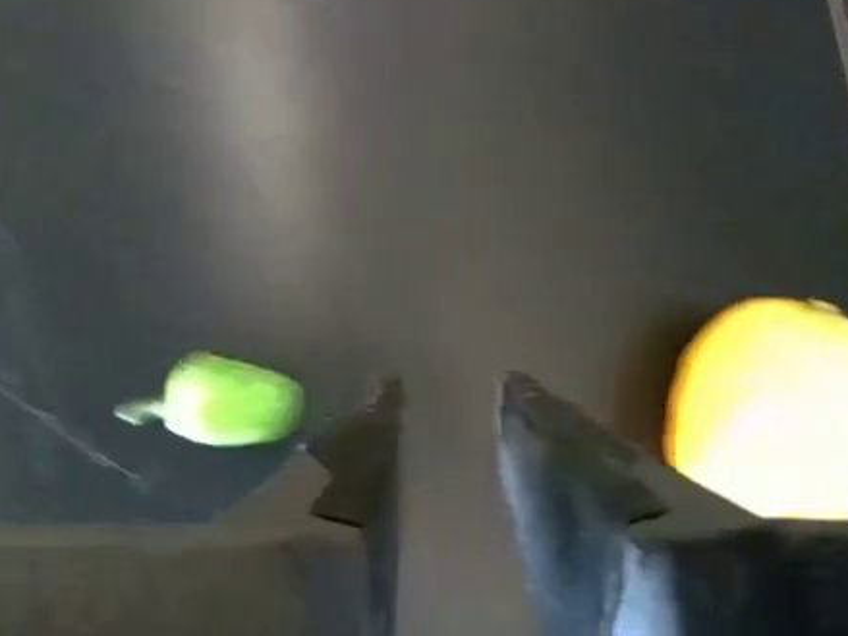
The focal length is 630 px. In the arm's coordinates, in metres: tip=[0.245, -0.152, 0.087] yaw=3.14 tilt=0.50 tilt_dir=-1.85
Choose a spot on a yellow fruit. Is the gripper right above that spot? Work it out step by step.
Yellow fruit: at (787, 410)
Where the gripper would land: (392, 391)
Gap right in the picture ≈ 0.106 m
Gap up in the picture ≈ -0.006 m
Picture right, in the arm's axes = (cos(yaw), sin(yaw)) = (cos(3.14), sin(3.14)) = (-1.000, 0.002)
Picture up, in the arm's axes = (-sin(yaw), cos(yaw)) = (-0.002, -1.000)
Move = gap right · picture right + gap up · picture up = 0.106 · (-1.000, 0.002) + (-0.006) · (-0.002, -1.000) = (-0.106, 0.006) m
Target = tip + move = (0.245, -0.152) + (-0.106, 0.006) = (0.139, -0.146) m
Distance to move = √((-0.106)² + 0.006²) = 0.106 m
Lined up (within 0.02 m)? 0.106 ≥ 0.02, so no
